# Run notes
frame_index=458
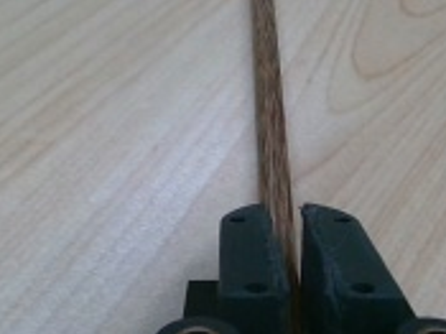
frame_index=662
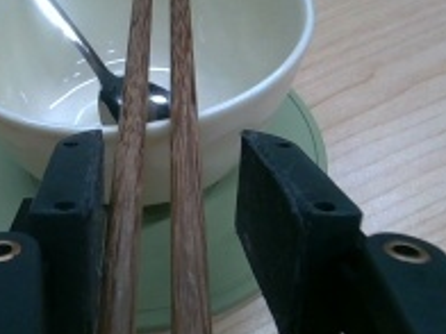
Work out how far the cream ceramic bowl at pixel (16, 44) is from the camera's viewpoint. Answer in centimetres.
18.5
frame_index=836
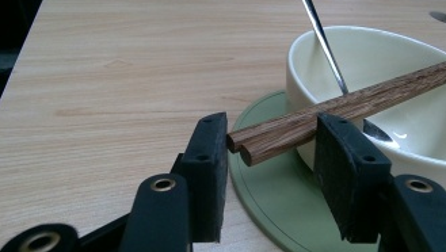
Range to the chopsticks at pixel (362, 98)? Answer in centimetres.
12.6
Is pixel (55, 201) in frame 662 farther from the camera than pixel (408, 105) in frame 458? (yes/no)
no
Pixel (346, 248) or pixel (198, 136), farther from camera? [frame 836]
pixel (346, 248)
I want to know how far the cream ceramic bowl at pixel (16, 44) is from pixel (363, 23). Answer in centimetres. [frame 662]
18.2
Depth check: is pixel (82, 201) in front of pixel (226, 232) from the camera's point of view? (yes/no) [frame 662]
yes
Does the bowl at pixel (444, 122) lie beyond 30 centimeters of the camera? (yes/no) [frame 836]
no
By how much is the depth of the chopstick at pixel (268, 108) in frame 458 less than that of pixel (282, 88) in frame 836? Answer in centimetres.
11.2
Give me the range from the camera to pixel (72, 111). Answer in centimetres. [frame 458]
13.7
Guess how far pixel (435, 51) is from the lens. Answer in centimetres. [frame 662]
26.4
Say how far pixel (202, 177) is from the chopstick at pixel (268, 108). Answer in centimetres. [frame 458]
2.6
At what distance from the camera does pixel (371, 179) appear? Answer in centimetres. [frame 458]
12.8
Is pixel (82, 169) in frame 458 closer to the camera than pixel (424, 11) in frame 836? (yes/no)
yes
